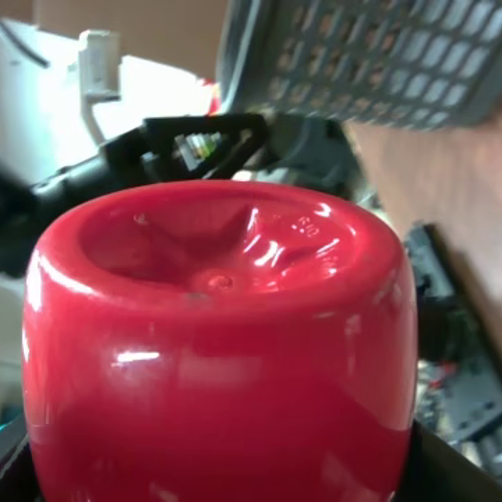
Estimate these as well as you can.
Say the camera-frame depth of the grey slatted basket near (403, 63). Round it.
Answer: 17 inches or so.
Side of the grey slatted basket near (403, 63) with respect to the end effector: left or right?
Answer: Right, I think.
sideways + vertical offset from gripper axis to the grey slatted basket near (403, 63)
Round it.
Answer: Shift 7 inches to the right and 2 inches up.
